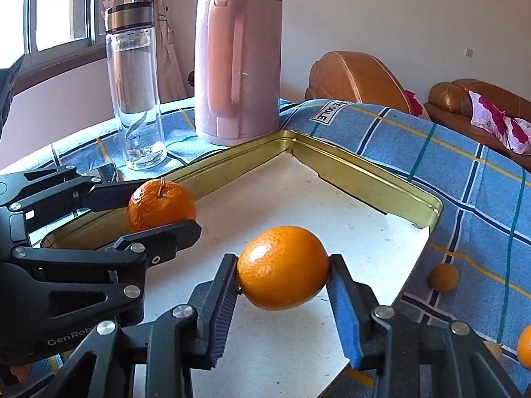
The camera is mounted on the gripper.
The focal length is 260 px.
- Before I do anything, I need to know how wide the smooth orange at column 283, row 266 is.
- around 3.8 cm
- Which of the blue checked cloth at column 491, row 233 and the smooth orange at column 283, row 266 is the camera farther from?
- the blue checked cloth
